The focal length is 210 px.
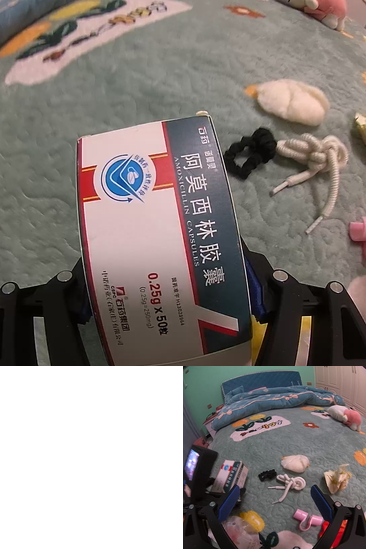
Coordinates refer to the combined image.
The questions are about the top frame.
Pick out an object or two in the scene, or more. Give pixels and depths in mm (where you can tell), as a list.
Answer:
- black hair tie (249, 153)
- knotted white cord (316, 158)
- bed (112, 97): 178 mm
- medicine box (159, 235): 73 mm

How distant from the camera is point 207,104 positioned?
184 millimetres

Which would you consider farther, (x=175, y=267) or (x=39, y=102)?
(x=39, y=102)

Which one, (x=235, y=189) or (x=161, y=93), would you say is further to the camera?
(x=161, y=93)

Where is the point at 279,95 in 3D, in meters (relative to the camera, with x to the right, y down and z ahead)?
(0.096, -0.086, 0.175)

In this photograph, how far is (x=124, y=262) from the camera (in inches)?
2.72

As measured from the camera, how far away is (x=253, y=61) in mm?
224

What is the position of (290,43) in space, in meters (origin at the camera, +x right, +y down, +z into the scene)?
(0.189, -0.240, 0.259)

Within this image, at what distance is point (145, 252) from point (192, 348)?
44 mm

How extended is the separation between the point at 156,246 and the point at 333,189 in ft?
0.498

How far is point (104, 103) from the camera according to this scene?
17.5 cm

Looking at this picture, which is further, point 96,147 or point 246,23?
point 246,23

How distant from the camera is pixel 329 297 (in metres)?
0.057

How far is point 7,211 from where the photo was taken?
0.133 m

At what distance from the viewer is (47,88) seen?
18.3cm

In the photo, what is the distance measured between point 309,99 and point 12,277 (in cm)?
32.7

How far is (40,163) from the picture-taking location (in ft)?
0.488

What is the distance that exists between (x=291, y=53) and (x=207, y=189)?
1.016 ft
